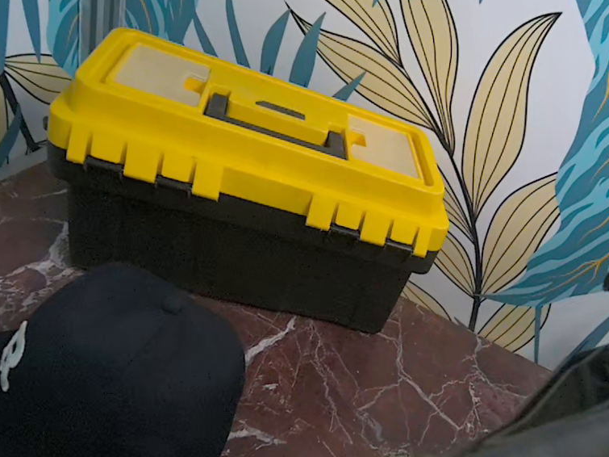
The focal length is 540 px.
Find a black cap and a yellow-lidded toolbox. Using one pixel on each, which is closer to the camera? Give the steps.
Black cap: pixel (46, 425), depth ≈ 34.6 cm
Yellow-lidded toolbox: pixel (245, 186), depth ≈ 47.4 cm
Compare the depths: 34.6 < 47.4
Closer to the camera: black cap
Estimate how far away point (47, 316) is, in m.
0.363
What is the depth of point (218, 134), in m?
0.459
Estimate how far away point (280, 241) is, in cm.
52.0
